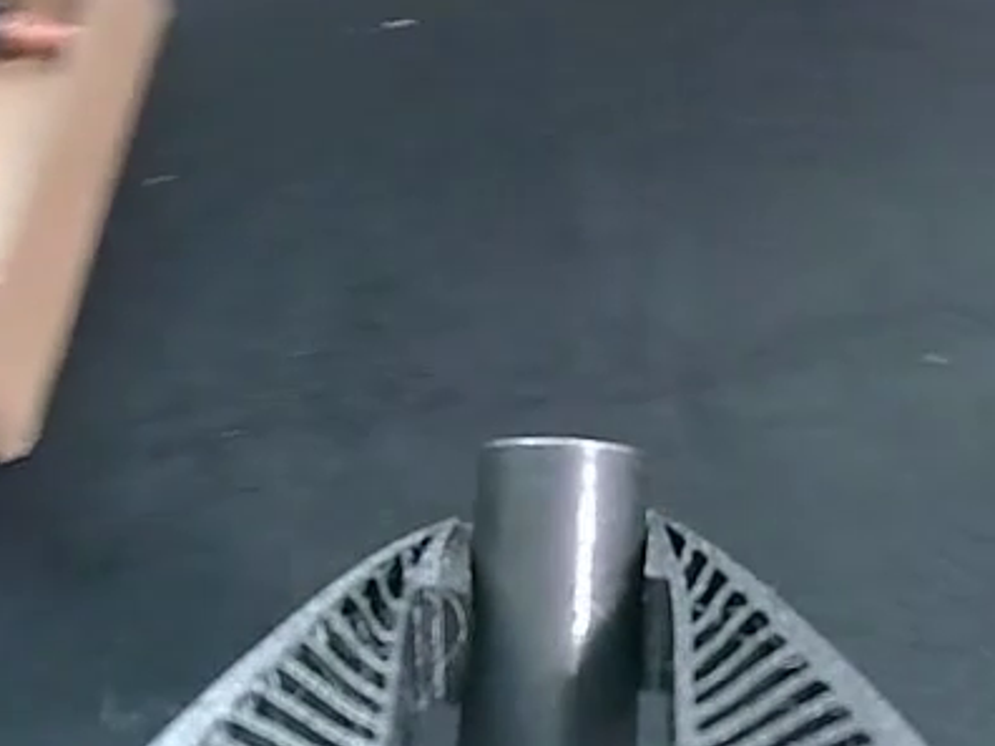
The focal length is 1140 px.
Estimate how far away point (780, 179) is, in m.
0.33
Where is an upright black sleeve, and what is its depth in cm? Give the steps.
Location: (556, 646)
Endpoints: (473, 613), (641, 624)
Size in pixels = sqrt((641 - 473)^2 + (624 - 613)^2) = 168 px
Real size ≈ 1.9 cm
Depth = focal length * real size / size in pixels = 1140 * 1.9 / 168 = 12.9 cm
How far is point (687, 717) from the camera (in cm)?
9.9
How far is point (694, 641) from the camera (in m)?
0.11
